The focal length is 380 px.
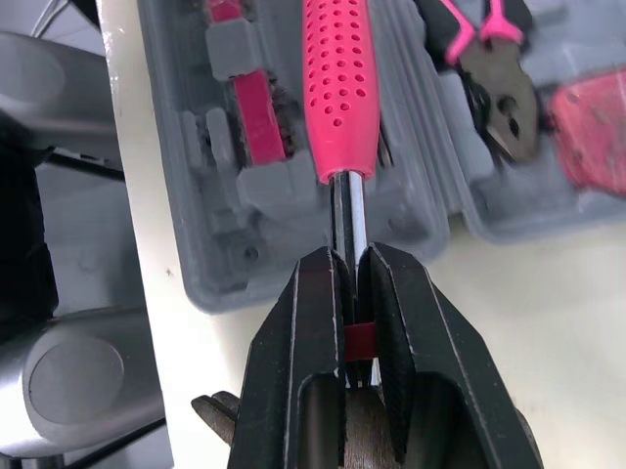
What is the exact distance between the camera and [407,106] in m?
0.173

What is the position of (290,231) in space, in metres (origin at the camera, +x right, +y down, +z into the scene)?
(-0.011, -0.001, 0.180)

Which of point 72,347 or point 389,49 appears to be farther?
point 72,347

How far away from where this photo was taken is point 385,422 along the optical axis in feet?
0.238

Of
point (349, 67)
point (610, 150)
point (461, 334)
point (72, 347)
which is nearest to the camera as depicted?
point (461, 334)

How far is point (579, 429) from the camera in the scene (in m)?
0.163

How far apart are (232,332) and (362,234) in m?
0.110

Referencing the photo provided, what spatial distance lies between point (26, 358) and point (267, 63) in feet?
0.761

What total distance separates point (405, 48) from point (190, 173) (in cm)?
11.5

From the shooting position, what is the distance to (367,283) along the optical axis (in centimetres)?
9.1

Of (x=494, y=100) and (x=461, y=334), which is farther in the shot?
(x=494, y=100)

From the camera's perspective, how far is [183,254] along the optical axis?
17.3 cm

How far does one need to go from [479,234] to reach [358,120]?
0.086 meters

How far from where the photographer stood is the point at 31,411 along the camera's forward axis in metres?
0.238

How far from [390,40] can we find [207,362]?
173 mm

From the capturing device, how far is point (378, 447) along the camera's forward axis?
0.235 ft

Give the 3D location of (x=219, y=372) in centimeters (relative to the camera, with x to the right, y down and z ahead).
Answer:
(-4.5, 6.6, 18.1)

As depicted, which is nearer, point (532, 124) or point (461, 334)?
point (461, 334)

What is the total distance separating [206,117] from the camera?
184mm

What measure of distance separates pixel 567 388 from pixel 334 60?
0.543 feet

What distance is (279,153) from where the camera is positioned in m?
0.175

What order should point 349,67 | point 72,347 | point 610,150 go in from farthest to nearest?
point 72,347 → point 610,150 → point 349,67

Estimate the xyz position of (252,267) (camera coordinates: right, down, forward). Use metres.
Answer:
(-0.029, 0.016, 0.179)
